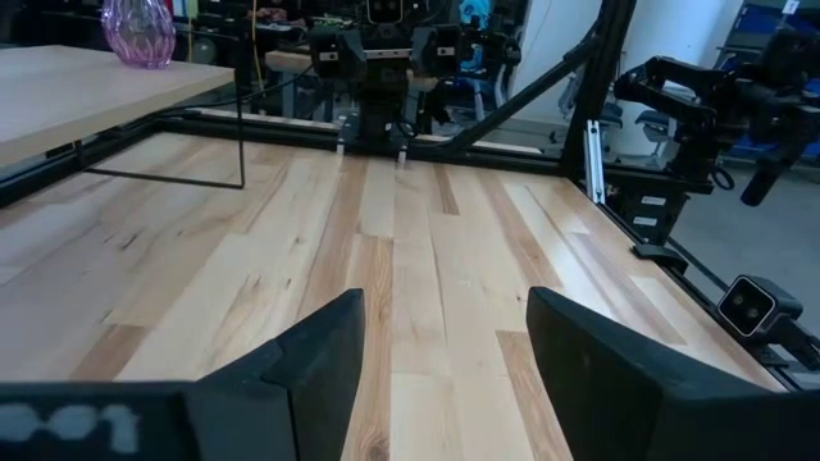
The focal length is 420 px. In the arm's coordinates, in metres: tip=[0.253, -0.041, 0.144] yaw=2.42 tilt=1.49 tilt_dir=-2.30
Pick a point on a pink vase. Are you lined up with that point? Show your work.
Pink vase: at (137, 21)
Spot straight below the gripper: below the picture
Offset right in the picture: about -0.276 m
Offset up in the picture: about 0.335 m
Picture right, in the arm's axes = (cos(yaw), sin(yaw)) = (cos(2.42), sin(2.42)) = (-0.751, 0.661)
Picture up, in the arm's axes = (-sin(yaw), cos(yaw)) = (-0.661, -0.751)
Move = offset right * picture right + offset up * picture up = -0.276 * (-0.751, 0.661) + 0.335 * (-0.661, -0.751) = (-0.014, -0.434) m
New position = tip + move = (0.253, -0.041) + (-0.014, -0.434) = (0.239, -0.475) m
Distance to move = sqrt((-0.014)^2 + (-0.434)^2) = 0.434 m
Lined up (within 0.02 m)? 0.434 >= 0.02, so no
